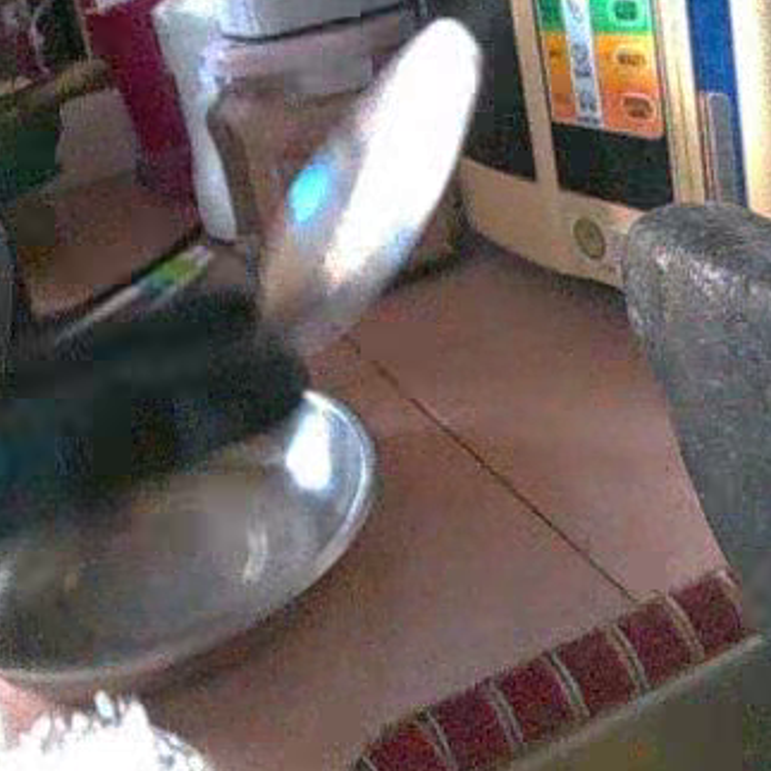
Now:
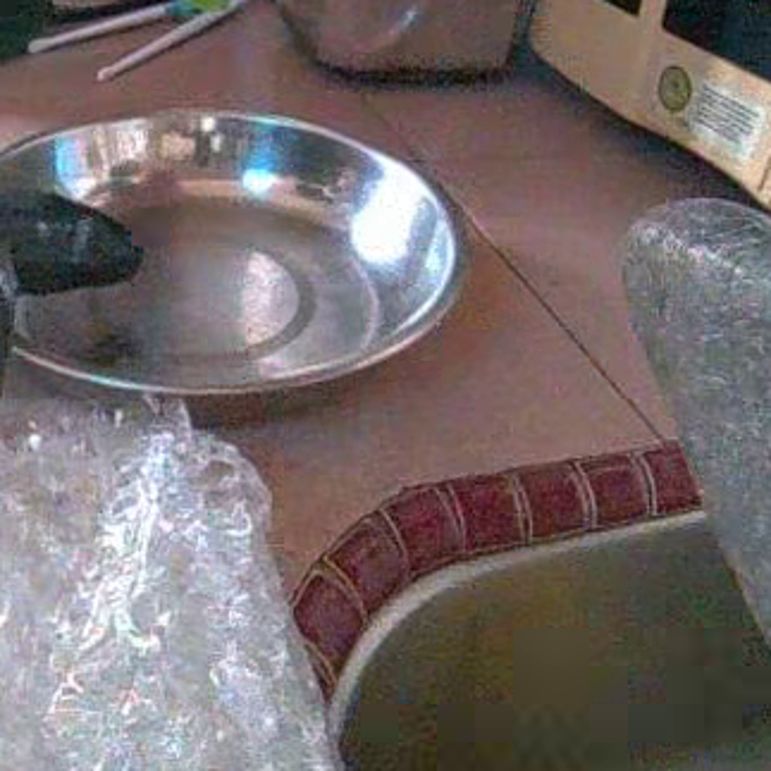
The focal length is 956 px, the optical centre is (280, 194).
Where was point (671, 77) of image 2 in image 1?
[584, 229]
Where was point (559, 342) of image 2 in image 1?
[527, 524]
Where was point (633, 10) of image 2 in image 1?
[533, 178]
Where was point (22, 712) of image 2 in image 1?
out of view
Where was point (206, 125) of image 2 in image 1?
hidden
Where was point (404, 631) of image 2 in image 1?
out of view
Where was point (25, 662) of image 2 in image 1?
out of view
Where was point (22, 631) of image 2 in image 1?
out of view
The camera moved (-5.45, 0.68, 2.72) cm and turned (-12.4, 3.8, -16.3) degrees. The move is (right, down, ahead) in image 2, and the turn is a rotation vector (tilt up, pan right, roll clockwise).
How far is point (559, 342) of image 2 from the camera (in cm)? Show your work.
Match in image 1: (527, 524)
Lens distortion: small
With the camera's turn undone = (527, 524) rotated by (12.4, -3.8, 16.3) degrees = (382, 348)
Shift in x = 382 - 559 = -177 px
Pixels from centre = 382 - 280 = 102 px
Depth = (focal length · move right - pixels from centre · move ahead) / shift = (956 · (-5.45) - 102 · 2.72) / (-177) = (-5210.2 - 277.44) / (-177) = -5487.64 / (-177) = 31.0 cm
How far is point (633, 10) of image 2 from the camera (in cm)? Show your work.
Match in image 1: (533, 178)
Lens distortion: small
With the camera's turn undone = (533, 178) rotated by (12.4, -3.8, 16.3) degrees = (495, 36)
Shift in x = 495 - 633 = -138 px
Pixels from centre = 495 - 280 = 215 px
Depth = (focal length · move right - pixels from centre · move ahead) / shift = (956 · (-5.45) - 215 · 2.72) / (-138) = (-5210.2 - 584.8) / (-138) = -5795 / (-138) = 42.0 cm
